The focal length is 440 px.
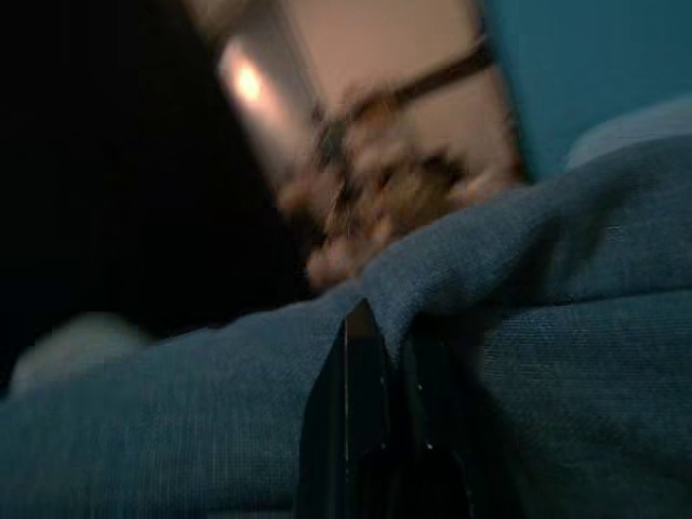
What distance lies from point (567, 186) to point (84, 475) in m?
0.137

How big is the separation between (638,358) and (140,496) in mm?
114

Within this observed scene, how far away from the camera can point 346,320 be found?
0.314 feet

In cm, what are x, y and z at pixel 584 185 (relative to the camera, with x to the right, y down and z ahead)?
(5.6, -1.6, 10.2)

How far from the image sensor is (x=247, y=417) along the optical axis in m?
0.104

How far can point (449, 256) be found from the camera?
9.5 centimetres

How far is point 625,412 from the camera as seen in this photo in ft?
0.280

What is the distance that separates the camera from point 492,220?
3.93 inches

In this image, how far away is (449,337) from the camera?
3.88 inches

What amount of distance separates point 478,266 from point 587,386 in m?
0.032

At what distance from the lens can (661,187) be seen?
10.0 centimetres

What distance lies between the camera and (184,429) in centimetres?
10.7

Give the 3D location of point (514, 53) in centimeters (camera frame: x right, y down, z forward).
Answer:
(33.3, -39.4, 86.2)

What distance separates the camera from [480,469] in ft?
0.210

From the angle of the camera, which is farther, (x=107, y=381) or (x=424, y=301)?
(x=107, y=381)

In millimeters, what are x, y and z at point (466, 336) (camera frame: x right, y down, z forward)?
(27, 19, 98)

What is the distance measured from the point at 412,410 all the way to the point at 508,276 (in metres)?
0.039

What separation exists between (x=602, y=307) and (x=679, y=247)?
0.021 m

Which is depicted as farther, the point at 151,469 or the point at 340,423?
the point at 151,469

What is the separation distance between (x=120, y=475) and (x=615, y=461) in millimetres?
111
